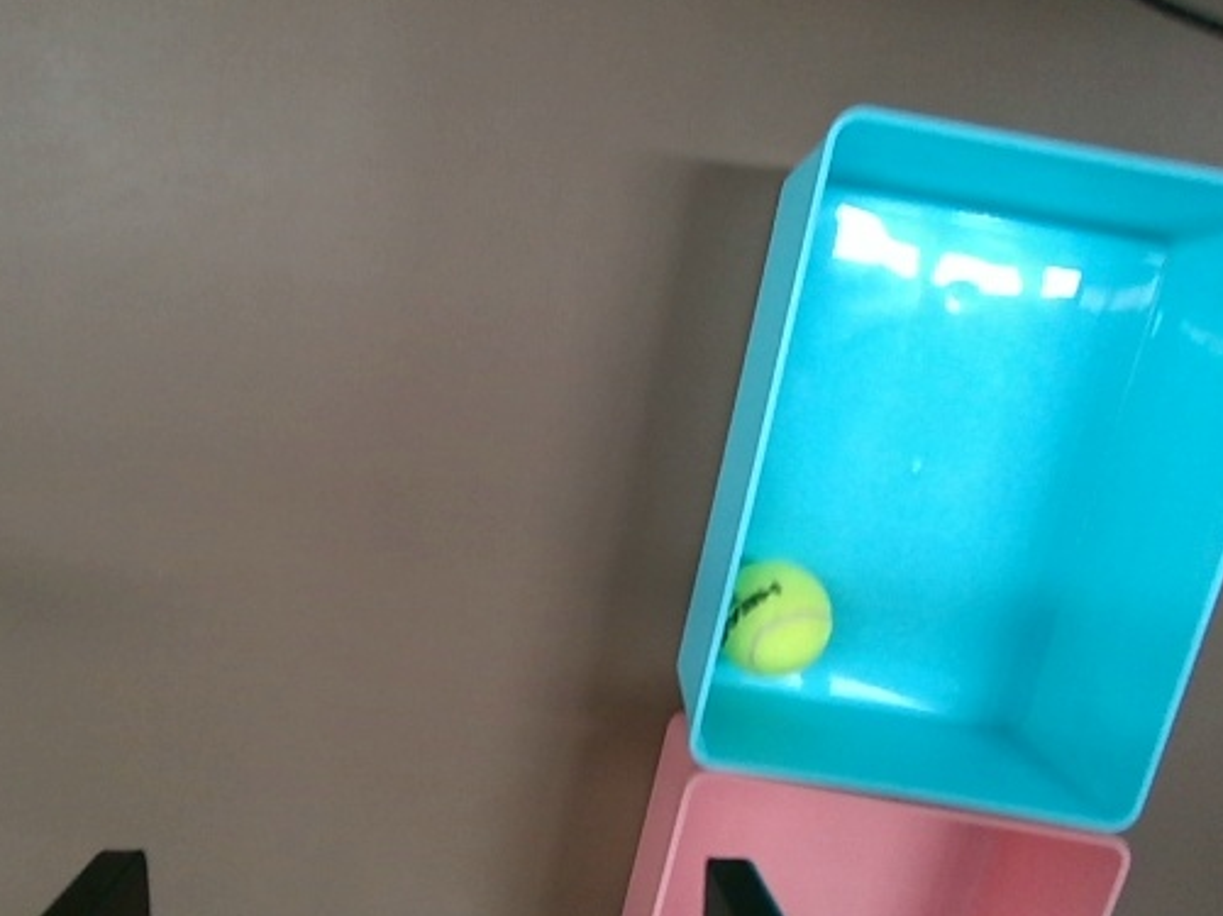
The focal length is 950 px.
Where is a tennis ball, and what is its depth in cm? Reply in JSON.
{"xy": [779, 614], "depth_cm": 50.9}
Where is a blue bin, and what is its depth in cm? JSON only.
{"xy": [1004, 406], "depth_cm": 54.1}
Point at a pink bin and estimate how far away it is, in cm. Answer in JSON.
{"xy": [975, 909], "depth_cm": 60.1}
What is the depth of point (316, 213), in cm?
52.1
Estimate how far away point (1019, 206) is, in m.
0.505
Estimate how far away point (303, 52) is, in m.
0.503
